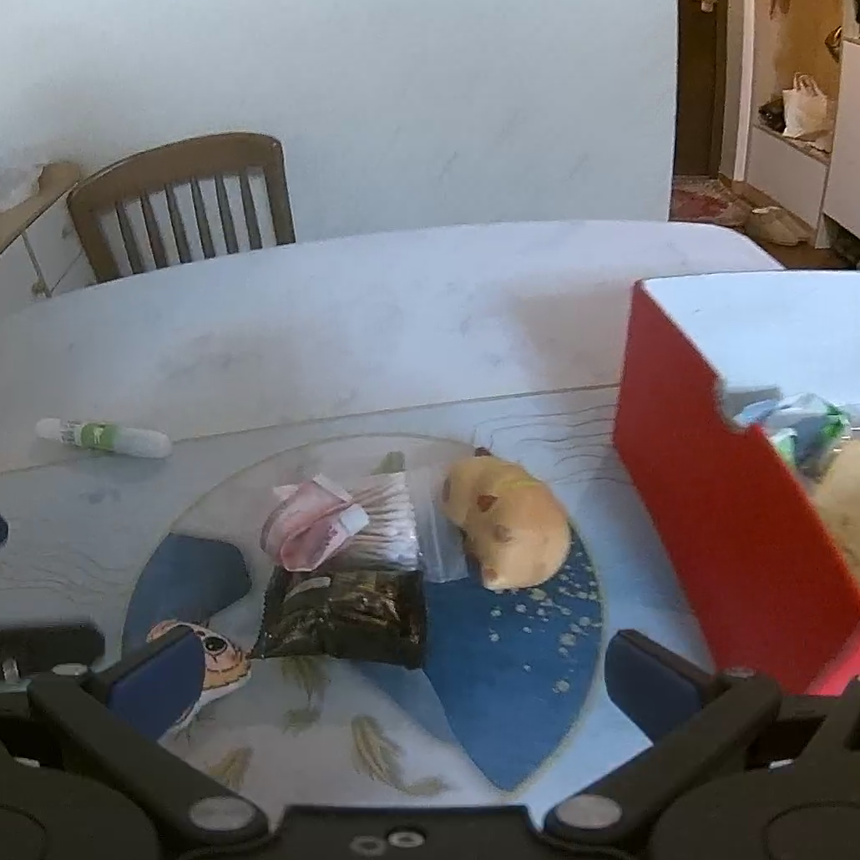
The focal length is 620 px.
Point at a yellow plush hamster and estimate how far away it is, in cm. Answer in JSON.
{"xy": [508, 533], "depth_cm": 24.9}
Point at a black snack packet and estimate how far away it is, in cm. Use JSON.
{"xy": [351, 612], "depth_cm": 24.8}
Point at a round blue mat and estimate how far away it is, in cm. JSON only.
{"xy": [504, 695], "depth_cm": 24.5}
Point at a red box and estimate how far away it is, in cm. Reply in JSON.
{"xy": [746, 521], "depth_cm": 20.5}
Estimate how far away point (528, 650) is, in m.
0.259
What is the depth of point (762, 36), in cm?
183.7
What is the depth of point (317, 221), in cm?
117.0
